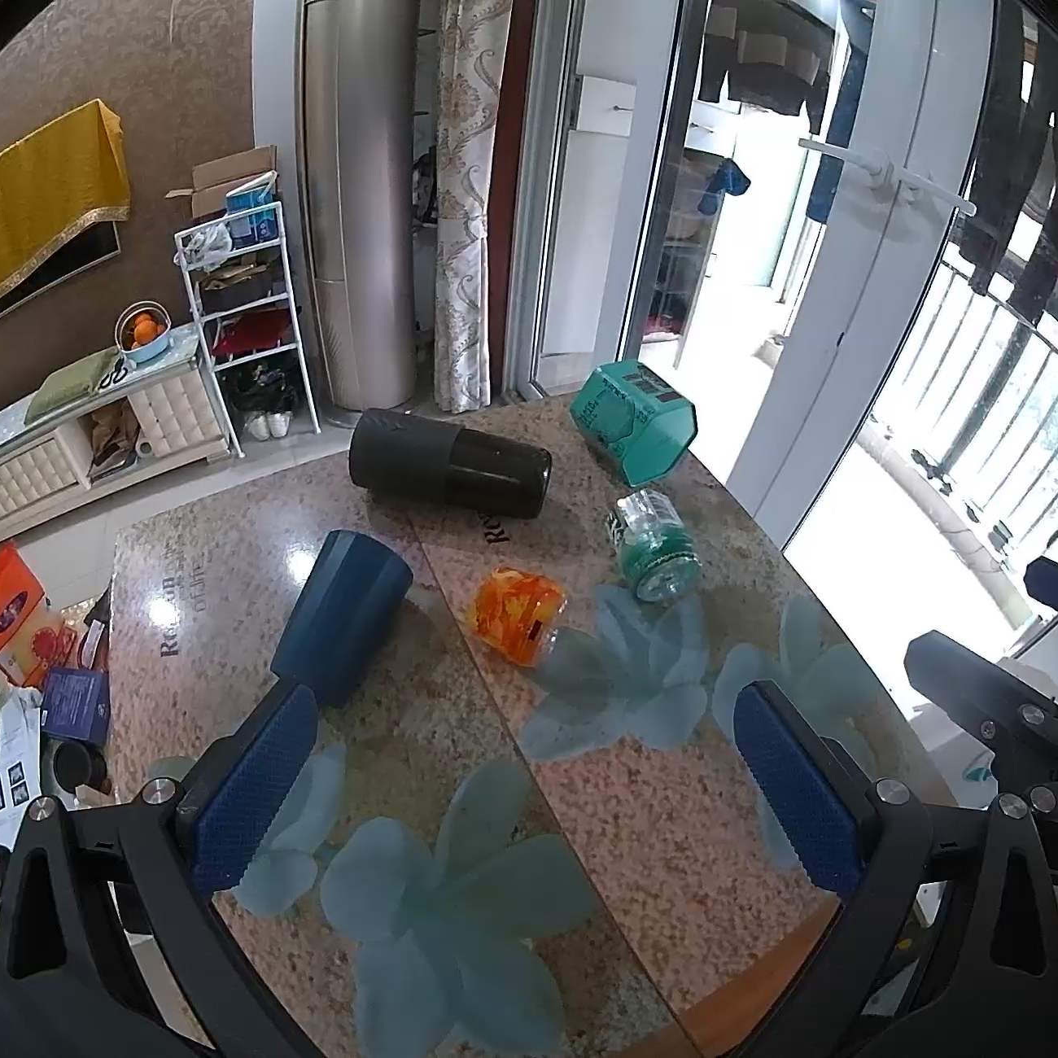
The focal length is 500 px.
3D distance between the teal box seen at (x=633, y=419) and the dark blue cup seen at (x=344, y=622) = 302 millimeters
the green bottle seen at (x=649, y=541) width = 62 millimeters
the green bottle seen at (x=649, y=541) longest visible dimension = 96 millimeters
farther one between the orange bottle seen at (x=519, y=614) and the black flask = the black flask
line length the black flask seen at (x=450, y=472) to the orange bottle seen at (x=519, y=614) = 147 millimeters
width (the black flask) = 70 millimeters
